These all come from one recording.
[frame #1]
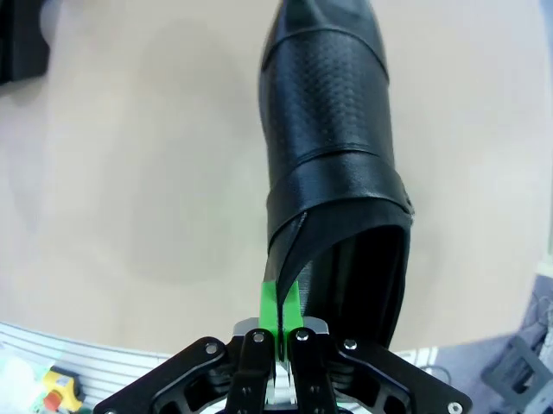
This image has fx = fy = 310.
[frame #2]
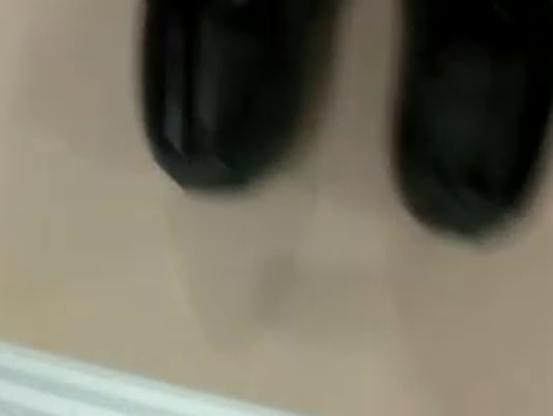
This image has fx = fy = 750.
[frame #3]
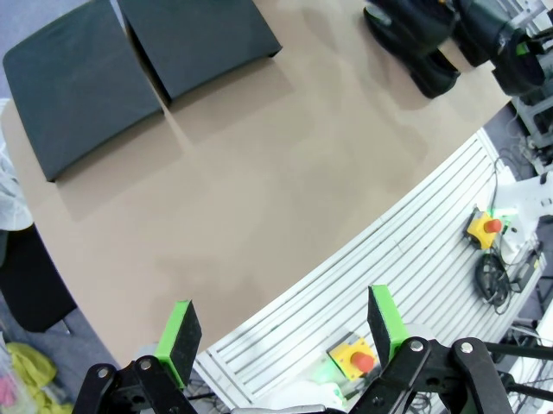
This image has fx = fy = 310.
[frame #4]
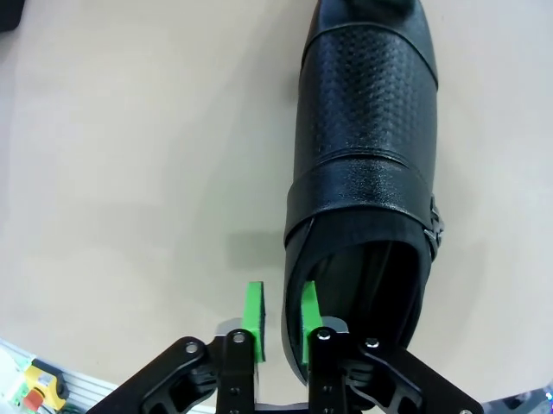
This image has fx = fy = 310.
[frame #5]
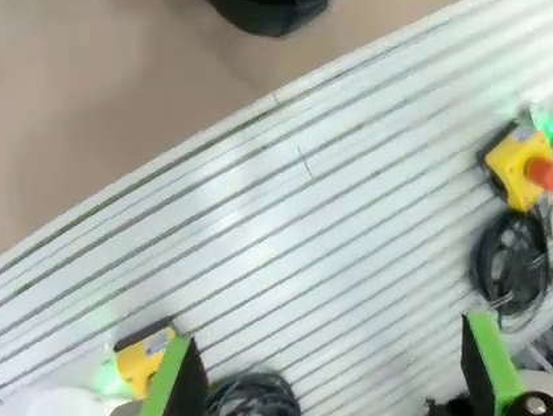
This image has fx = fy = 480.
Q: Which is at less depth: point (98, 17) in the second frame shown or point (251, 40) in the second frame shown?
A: Point (251, 40) in the second frame shown, I think.
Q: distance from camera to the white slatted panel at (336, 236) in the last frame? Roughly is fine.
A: About 549 millimetres.
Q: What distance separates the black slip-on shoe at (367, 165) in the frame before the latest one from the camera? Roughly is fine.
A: 124 millimetres or so.
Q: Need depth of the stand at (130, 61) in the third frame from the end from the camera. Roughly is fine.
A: Depth: 406 millimetres.
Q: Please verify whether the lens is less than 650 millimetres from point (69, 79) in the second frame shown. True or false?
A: true
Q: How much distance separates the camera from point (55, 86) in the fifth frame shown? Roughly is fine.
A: The depth is 286 millimetres.
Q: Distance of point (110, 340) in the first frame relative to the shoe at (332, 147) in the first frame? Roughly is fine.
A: That's roughly 390 millimetres.
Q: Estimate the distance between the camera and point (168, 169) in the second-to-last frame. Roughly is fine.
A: The depth is 207 millimetres.
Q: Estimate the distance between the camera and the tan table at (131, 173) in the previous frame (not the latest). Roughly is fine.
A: Roughly 208 millimetres from the viewpoint.
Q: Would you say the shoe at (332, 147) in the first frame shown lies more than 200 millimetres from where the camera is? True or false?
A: false
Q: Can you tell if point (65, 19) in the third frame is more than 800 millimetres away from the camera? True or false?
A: false
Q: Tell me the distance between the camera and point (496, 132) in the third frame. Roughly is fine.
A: 1883 millimetres from the camera.
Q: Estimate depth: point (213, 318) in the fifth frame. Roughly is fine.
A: Estimated at 548 millimetres.
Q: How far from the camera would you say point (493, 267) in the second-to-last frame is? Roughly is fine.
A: 221 millimetres, roughly.
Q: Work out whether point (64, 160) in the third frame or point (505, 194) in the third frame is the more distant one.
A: I'd go with point (505, 194) in the third frame.
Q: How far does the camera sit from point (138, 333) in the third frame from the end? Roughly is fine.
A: It's 437 millimetres away.
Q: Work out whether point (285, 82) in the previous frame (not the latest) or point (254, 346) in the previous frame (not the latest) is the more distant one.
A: The more distant is point (285, 82) in the previous frame (not the latest).
